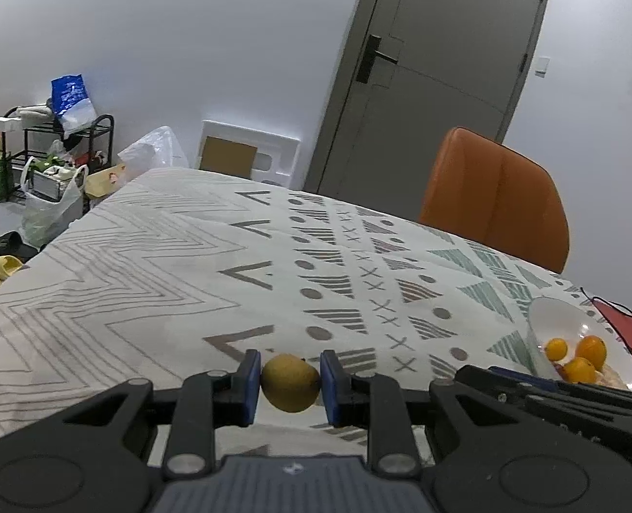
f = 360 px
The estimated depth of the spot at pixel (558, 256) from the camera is 0.767m.
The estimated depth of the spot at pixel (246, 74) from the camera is 1.457m.
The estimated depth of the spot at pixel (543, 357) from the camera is 0.245m.
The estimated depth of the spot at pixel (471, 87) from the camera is 1.491m.
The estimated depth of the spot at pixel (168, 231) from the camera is 0.311m.
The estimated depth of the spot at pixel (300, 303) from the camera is 0.269m.
